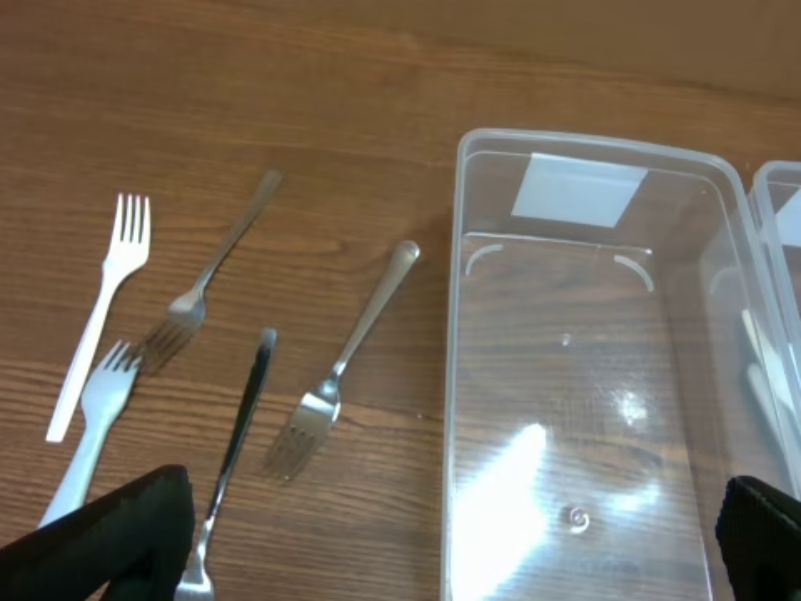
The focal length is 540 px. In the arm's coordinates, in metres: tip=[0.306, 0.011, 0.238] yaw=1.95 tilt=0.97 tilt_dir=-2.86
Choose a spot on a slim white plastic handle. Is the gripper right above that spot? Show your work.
Slim white plastic handle: at (77, 484)
Where the gripper would land: (399, 567)
Error right in the image ≈ -0.185 m
Error up in the image ≈ 0.039 m
Image right, in the arm's axes = (cos(yaw), sin(yaw)) = (cos(1.95), sin(1.95)) = (-0.370, 0.929)
Image up, in the arm's axes = (-sin(yaw), cos(yaw)) = (-0.929, -0.370)
Move = error right × image right + error up × image up = -0.185 × (-0.370, 0.929) + 0.039 × (-0.929, -0.370) = (0.032, -0.186) m
Target = tip + move = (0.306, 0.011) + (0.032, -0.186) = (0.338, -0.175) m
Distance to move = √(0.032² + (-0.186)²) = 0.189 m
Lined up (within 0.02 m)? 0.189 ≥ 0.02, so no
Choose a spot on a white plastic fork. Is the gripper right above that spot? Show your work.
White plastic fork: at (129, 247)
Where the gripper would land: (399, 567)
Error right in the image ≈ -0.201 m
Error up in the image ≈ 0.200 m
Image right, in the arm's axes = (cos(yaw), sin(yaw)) = (cos(1.95), sin(1.95)) = (-0.370, 0.929)
Image up, in the arm's axes = (-sin(yaw), cos(yaw)) = (-0.929, -0.370)
Move = error right × image right + error up × image up = -0.201 × (-0.370, 0.929) + 0.200 × (-0.929, -0.370) = (-0.111, -0.261) m
Target = tip + move = (0.306, 0.011) + (-0.111, -0.261) = (0.195, -0.250) m
Distance to move = √((-0.111)² + (-0.261)²) = 0.284 m
Lined up (within 0.02 m)? 0.284 ≥ 0.02, so no
